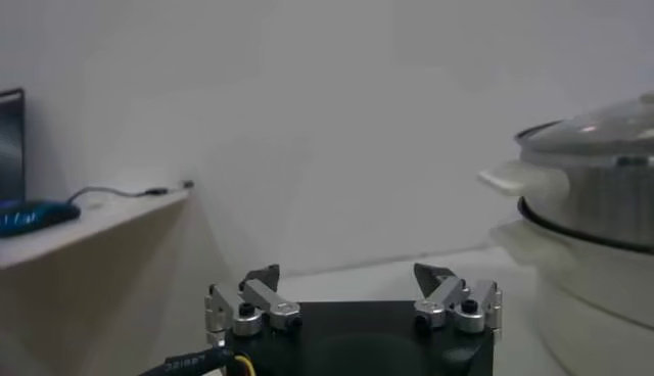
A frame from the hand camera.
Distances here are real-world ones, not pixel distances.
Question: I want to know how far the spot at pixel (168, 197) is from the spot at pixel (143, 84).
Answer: 22.7 cm

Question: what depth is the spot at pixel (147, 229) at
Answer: 67.4 cm

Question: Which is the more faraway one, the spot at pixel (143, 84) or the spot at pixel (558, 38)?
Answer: the spot at pixel (143, 84)

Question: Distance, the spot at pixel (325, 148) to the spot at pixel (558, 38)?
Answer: 41.8 cm

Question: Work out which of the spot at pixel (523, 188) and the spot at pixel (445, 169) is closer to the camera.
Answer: the spot at pixel (523, 188)

